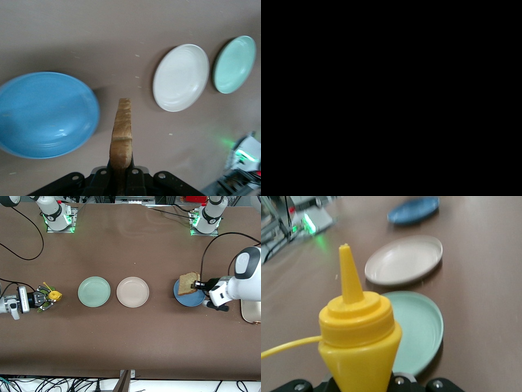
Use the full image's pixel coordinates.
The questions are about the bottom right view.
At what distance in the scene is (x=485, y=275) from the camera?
1.465 feet

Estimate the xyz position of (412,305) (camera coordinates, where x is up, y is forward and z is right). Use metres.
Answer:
(-0.022, 0.427, 0.039)

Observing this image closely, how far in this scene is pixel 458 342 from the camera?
0.35 meters

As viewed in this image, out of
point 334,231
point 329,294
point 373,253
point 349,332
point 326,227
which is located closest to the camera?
point 349,332

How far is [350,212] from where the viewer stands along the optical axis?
45.92 inches

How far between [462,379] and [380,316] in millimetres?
242

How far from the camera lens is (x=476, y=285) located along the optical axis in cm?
43.1

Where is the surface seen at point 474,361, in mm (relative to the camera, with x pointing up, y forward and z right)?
(-92, 317, 114)

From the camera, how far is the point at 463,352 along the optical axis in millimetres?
333

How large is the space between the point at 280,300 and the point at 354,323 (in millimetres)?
629

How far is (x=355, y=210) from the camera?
1169mm

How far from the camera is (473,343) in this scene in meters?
0.34

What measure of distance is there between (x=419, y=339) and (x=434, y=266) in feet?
0.62

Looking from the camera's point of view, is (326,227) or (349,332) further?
(326,227)

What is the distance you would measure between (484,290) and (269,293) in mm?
632

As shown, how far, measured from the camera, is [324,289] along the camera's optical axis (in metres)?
0.61
